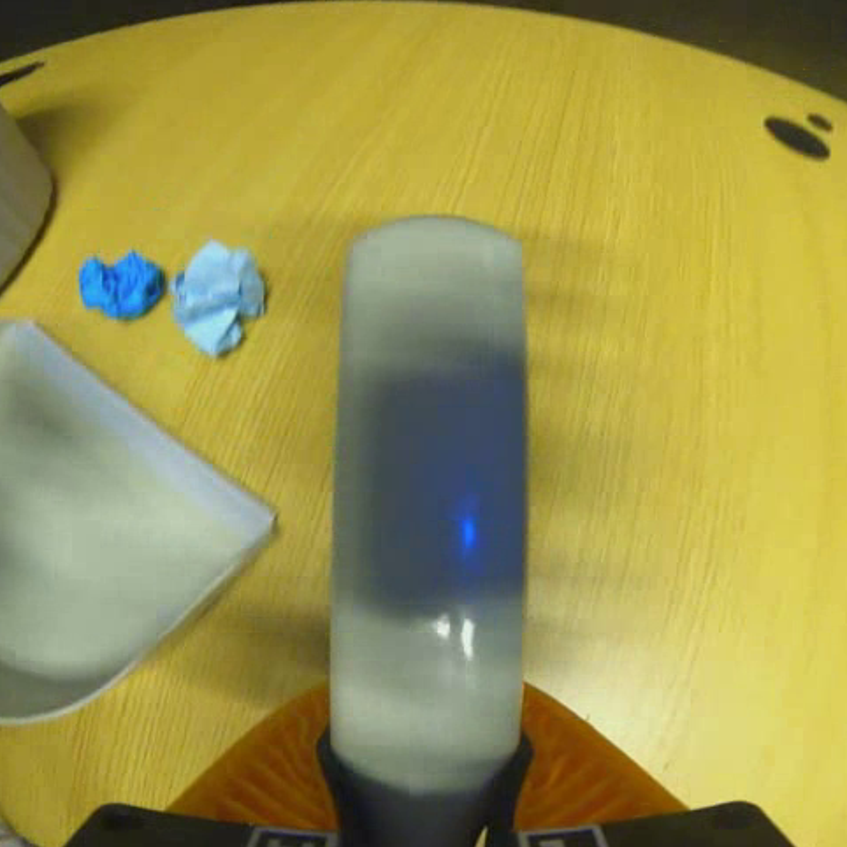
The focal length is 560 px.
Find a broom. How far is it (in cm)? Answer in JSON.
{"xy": [427, 501], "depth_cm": 9.6}
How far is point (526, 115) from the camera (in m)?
0.27
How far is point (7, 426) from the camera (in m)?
0.23
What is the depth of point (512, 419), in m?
0.10
